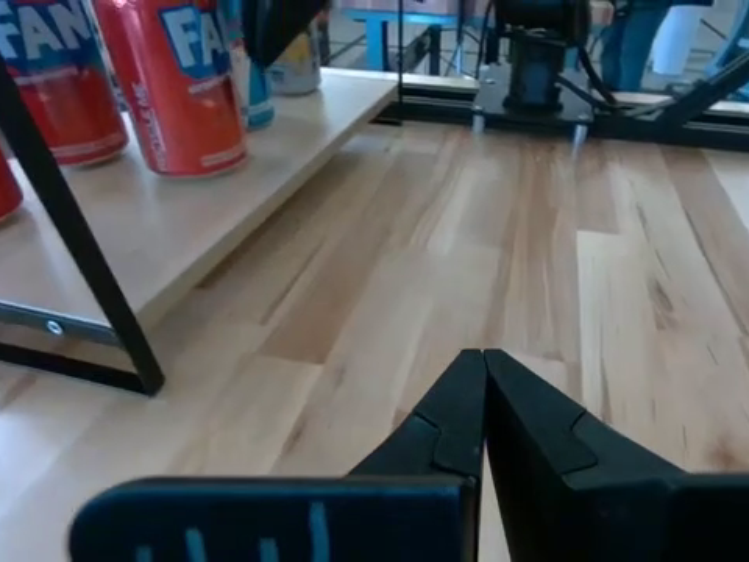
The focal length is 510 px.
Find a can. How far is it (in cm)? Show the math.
Pixel: (163, 33)
Endpoints: (125, 95), (230, 65)
Size in the image = sqrt((230 - 125)^2 + (95 - 65)^2) = 109 px
Real size: about 6.3 cm
Depth = focal length * real size / size in the image = 510 * 6.3 / 109 = 29.5 cm
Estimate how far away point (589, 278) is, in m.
0.334
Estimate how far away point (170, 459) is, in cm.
21.7
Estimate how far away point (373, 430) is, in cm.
23.3
